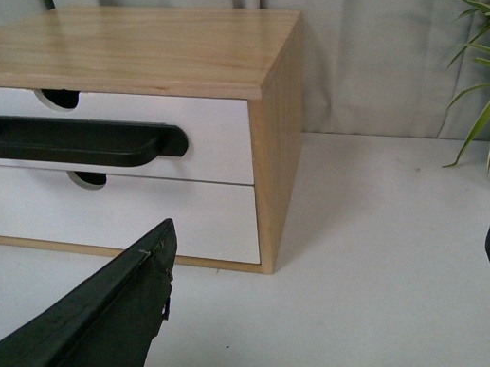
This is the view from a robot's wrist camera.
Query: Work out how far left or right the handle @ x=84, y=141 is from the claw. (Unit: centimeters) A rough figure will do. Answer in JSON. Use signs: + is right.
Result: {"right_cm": -18}
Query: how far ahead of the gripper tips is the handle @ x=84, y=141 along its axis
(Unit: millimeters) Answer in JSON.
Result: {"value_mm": 185}
